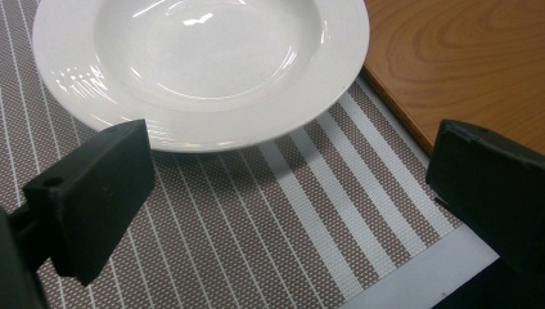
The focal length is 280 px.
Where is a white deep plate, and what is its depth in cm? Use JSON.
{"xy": [228, 68], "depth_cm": 20.1}
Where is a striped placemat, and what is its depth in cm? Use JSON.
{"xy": [276, 223], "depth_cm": 16.1}
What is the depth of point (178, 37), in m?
0.210
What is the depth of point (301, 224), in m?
0.161
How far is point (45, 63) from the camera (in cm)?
16.0
